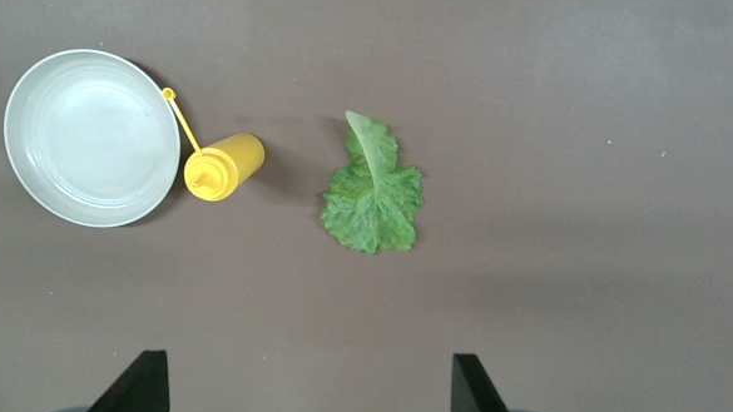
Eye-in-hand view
**Question:** Left/right offset of the green lettuce leaf with respect to the end effector? Use cm. Format: JSON Use signs: + is right.
**Answer:** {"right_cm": 4.7}

**Question:** distance from camera to the green lettuce leaf? Use cm. Format: JSON
**Answer:** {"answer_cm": 54.5}

**Question:** How big a vertical shift, in the gripper frame, aims the gripper at the green lettuce leaf? Use cm. Format: JSON Use signs: + is down.
**Answer:** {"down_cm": -0.4}

